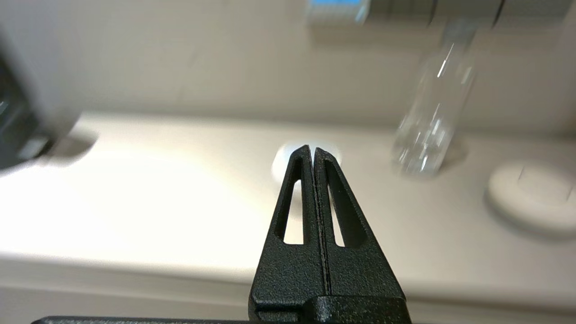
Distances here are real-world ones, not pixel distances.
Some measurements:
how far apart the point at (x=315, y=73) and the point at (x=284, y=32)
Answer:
9.0 cm
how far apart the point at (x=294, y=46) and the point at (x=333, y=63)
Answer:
7.5 cm
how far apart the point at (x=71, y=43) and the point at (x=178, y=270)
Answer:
49.2 cm
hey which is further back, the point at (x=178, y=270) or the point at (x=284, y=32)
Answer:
The point at (x=284, y=32)
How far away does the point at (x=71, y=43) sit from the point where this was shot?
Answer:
53.4 cm
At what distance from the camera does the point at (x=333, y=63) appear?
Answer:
52.2 cm
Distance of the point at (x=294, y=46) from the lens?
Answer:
50.9 cm
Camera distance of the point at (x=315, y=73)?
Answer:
53.5 cm
